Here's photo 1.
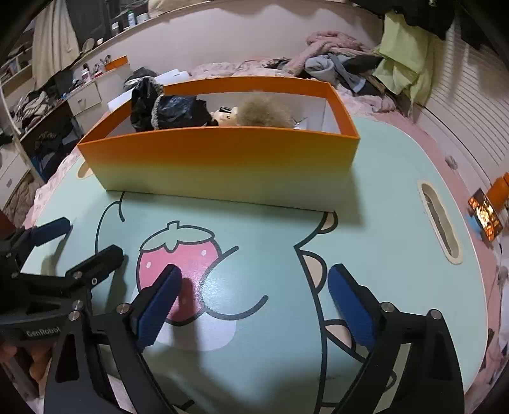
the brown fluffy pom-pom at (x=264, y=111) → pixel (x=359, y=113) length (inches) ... 16.7
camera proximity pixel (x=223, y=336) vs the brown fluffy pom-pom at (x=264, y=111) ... pixel (x=223, y=336)
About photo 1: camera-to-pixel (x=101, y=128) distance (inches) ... 5.9
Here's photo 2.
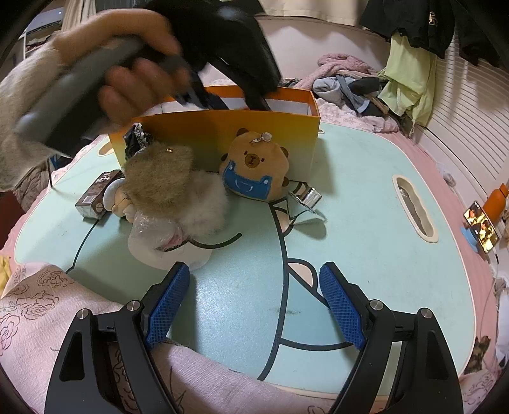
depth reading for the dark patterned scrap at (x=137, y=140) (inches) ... 6.0
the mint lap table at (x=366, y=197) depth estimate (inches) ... 6.5
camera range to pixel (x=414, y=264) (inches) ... 4.4
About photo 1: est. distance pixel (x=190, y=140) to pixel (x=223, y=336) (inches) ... 4.5
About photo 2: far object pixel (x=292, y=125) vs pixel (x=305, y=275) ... pixel (x=292, y=125)
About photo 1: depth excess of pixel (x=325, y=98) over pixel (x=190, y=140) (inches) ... 2.6
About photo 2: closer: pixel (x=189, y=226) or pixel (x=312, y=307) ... pixel (x=312, y=307)
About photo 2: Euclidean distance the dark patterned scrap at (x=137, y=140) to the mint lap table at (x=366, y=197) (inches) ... 8.9
